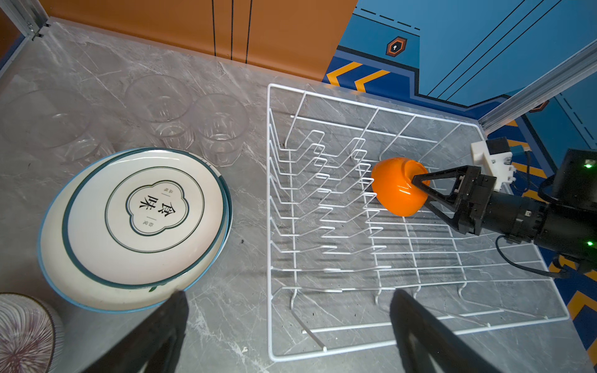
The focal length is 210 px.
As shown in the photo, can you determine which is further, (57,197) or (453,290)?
(453,290)

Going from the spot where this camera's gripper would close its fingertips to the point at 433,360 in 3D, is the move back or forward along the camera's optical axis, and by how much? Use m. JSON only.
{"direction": "back", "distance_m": 0.019}

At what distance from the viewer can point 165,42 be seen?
0.477m

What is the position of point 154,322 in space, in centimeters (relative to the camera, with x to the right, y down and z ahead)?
(-4.6, 4.4, 7.1)

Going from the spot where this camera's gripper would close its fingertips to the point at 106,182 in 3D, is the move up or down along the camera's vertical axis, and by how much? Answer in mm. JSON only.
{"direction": "up", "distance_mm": 52}

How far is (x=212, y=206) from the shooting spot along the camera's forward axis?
30.8 centimetres

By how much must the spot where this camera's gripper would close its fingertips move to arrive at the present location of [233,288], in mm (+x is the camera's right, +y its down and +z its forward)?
(-83, 94, 212)

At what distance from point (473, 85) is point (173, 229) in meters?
0.810

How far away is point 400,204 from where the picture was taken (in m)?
0.376

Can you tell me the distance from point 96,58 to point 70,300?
400 mm

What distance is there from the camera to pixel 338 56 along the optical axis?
51.0cm

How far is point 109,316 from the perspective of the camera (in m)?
0.261

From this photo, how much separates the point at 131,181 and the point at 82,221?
69mm

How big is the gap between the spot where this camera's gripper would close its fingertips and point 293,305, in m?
0.255

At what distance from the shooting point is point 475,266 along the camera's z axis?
1.443 ft

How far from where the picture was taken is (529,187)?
589mm

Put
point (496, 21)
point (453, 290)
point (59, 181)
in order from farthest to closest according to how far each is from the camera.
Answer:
point (496, 21)
point (453, 290)
point (59, 181)

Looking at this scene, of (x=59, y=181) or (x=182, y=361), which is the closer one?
(x=182, y=361)

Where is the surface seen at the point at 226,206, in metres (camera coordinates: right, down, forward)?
(-0.094, 0.033, 0.305)

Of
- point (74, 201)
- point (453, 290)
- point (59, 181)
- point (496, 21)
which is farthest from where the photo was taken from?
point (496, 21)

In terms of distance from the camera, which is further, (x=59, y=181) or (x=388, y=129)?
(x=388, y=129)

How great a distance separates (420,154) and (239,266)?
501 mm

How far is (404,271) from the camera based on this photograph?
391 mm

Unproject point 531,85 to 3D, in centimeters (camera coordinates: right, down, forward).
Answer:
(67.6, -25.4, 58.5)

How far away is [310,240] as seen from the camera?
36.5 centimetres

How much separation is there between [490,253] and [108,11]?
0.945m

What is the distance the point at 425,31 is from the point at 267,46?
35.8cm
